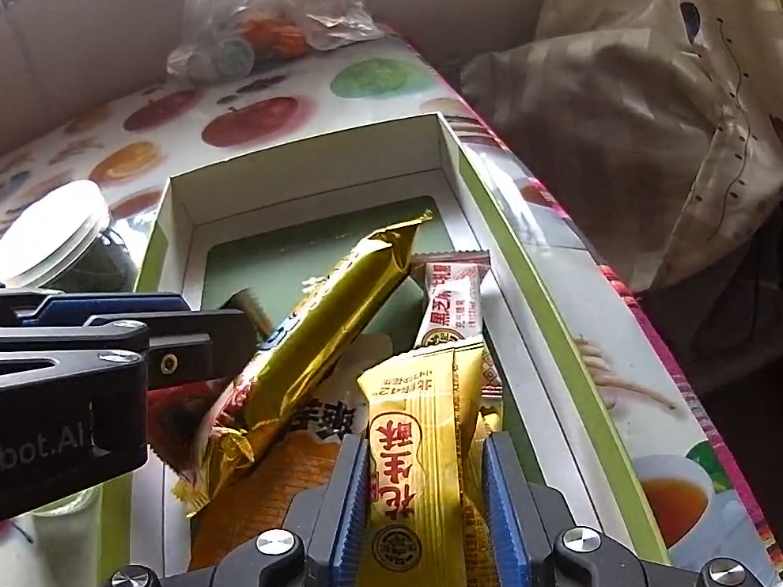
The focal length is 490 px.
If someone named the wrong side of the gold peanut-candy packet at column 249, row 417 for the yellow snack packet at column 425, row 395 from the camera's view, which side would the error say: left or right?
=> Left.
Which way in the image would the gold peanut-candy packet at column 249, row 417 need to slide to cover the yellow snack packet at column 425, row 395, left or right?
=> Right.
